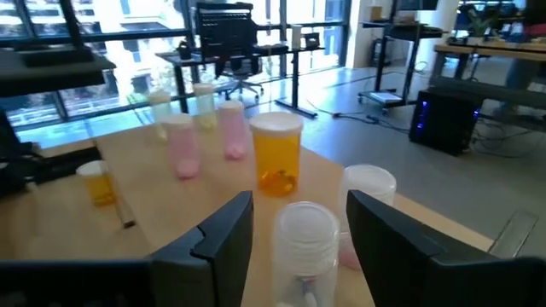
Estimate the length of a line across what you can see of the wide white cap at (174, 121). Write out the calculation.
Actual span: about 2.8 cm
Endpoints: (160, 121), (192, 121)
Span in the image = 192 - 160 = 32 px
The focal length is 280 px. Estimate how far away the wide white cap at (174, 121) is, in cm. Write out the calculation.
Depth = focal length * actual span / span in the image = 280 * 2.8 / 32 = 24.5 cm
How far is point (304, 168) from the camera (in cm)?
29.4
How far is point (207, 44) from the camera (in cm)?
212.8
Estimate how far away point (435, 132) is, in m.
2.422
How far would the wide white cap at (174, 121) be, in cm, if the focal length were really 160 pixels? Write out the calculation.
Depth = focal length * actual span / span in the image = 160 * 2.8 / 32 = 14.0 cm
